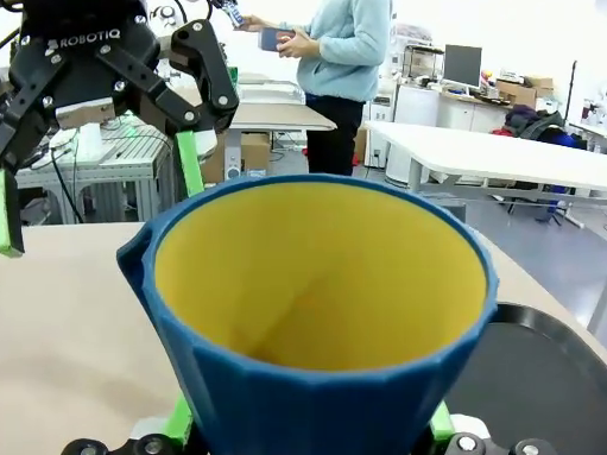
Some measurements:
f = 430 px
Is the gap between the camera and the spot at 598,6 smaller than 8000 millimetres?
Yes
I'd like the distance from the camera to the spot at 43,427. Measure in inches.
8.0 inches.
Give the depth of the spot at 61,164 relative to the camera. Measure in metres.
1.214 metres from the camera.
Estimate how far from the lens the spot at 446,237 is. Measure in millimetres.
Somewhere near 101 millimetres.
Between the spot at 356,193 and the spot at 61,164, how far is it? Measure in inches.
53.7 inches
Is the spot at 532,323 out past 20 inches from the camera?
No
